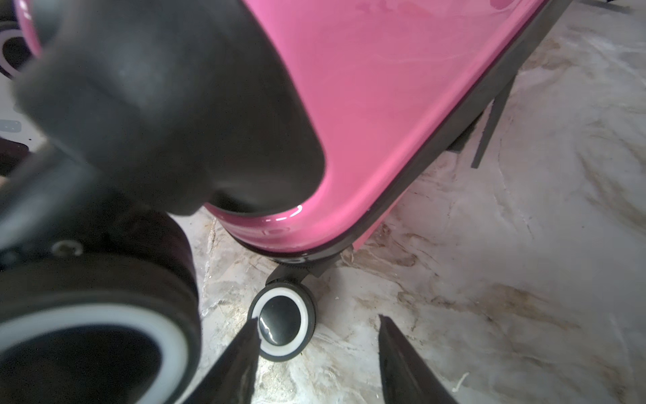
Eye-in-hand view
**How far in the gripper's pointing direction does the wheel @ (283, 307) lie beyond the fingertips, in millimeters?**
Around 57 mm to go.

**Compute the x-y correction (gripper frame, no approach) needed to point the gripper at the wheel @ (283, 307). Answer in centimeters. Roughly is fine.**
Move 3 cm to the left and 6 cm down.

